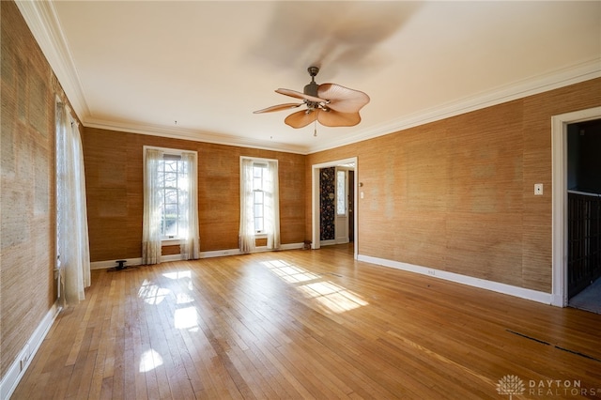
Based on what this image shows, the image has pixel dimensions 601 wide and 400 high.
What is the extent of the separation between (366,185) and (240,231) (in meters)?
3.18

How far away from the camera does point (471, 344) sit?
2.26 m

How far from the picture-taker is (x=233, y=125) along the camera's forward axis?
17.1 ft

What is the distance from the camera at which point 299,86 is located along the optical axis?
3436 mm

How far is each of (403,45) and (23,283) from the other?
3.90m

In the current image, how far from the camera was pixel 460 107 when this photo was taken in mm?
3947

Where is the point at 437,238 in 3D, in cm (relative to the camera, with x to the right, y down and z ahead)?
(228, 63, 428)

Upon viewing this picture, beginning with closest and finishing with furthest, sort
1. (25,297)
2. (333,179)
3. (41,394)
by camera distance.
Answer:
(41,394) → (25,297) → (333,179)

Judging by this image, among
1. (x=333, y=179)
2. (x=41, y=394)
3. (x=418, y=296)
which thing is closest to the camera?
(x=41, y=394)

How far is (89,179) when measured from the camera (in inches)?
190

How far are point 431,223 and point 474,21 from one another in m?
2.99

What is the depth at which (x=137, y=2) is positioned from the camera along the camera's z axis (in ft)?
6.53

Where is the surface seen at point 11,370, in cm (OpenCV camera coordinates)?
(-196, 116, 174)

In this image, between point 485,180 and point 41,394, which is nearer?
point 41,394

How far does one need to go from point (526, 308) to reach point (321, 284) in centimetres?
252

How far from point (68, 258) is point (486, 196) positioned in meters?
5.51

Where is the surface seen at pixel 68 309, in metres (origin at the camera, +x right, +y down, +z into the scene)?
(-2.77, 1.30, 3.05)

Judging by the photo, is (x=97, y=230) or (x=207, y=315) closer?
(x=207, y=315)

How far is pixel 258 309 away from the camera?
3.06 metres

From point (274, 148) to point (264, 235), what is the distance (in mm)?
2315

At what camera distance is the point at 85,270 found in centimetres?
368

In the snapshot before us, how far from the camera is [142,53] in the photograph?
2.69 metres

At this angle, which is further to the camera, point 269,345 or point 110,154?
point 110,154
